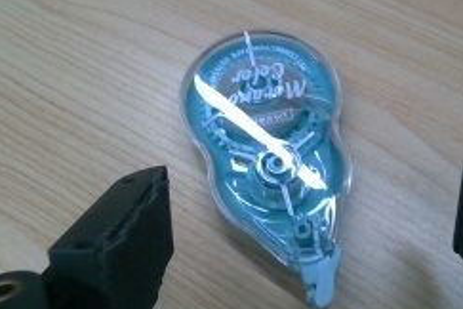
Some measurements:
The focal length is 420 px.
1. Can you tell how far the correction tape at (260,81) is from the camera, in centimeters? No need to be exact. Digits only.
14
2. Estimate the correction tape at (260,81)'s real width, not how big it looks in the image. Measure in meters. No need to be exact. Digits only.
0.04
